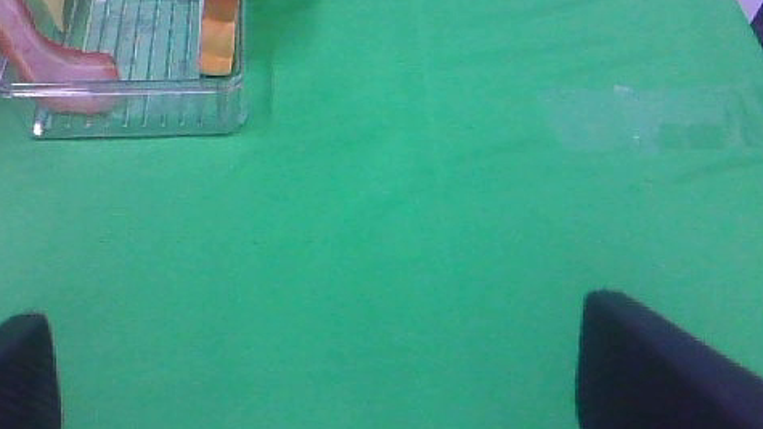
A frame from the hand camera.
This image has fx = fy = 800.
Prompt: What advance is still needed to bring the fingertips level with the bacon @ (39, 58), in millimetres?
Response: ~340 millimetres.

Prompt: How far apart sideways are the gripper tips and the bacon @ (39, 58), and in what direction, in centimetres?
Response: Left 14.1 centimetres.

